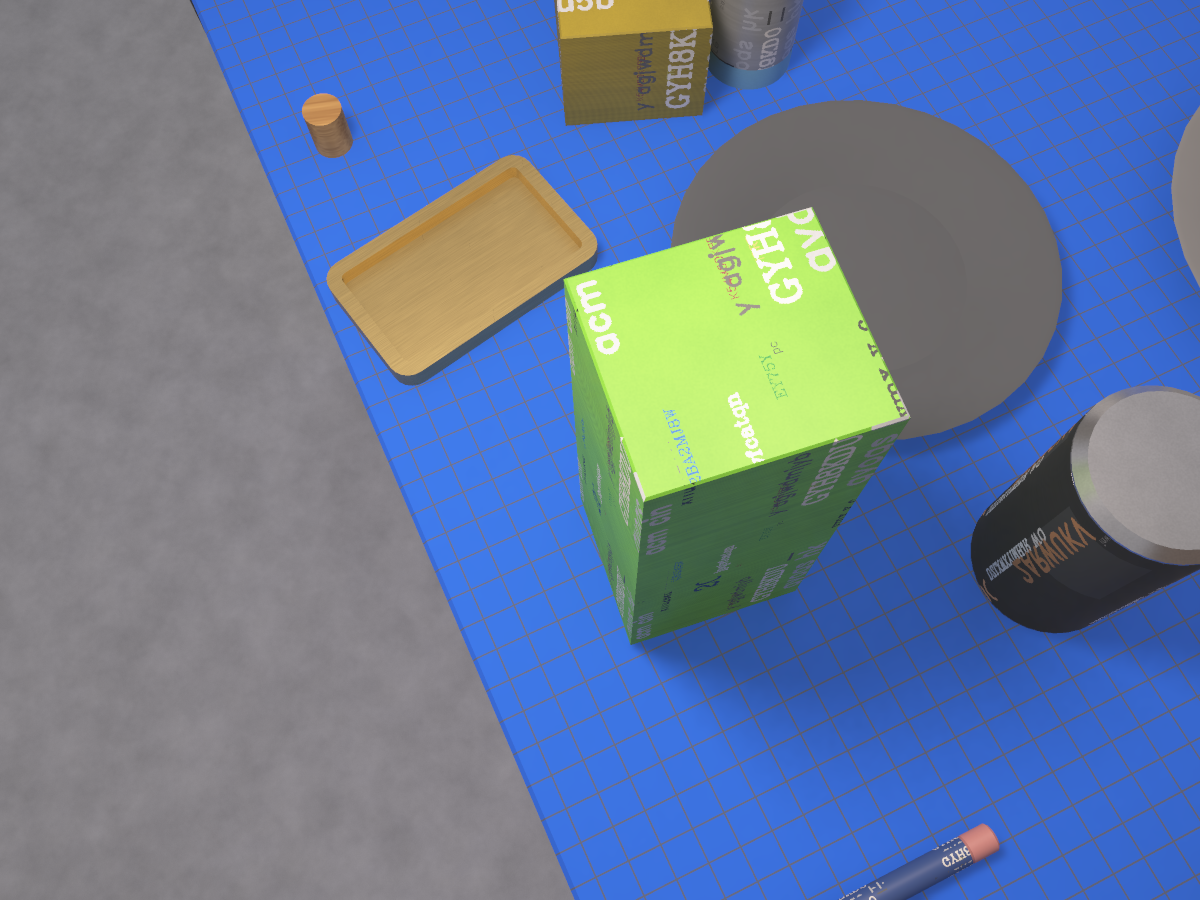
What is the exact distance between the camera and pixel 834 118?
0.554 meters

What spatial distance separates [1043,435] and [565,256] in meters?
0.244

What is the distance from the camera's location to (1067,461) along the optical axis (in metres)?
0.383

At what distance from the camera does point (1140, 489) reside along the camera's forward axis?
371 mm

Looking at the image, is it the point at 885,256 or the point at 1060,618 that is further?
the point at 885,256

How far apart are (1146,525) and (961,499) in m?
0.133

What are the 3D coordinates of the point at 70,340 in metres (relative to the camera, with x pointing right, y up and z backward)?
(-0.746, 0.154, -1.537)

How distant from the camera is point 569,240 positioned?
0.546 meters

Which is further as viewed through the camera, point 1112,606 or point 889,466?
point 889,466

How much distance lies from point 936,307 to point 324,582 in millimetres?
1049

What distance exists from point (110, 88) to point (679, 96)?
143.9 cm

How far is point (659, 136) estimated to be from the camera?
1.874ft

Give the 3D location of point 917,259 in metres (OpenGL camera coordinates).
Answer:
(0.157, 0.094, -0.539)

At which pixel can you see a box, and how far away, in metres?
(722, 417), 0.297 metres

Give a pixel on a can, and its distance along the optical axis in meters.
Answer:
(1097, 515), 0.371 meters

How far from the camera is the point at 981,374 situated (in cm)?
50.5

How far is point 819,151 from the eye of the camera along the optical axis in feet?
1.817

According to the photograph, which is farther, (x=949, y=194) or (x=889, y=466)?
(x=949, y=194)

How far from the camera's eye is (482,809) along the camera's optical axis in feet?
4.287
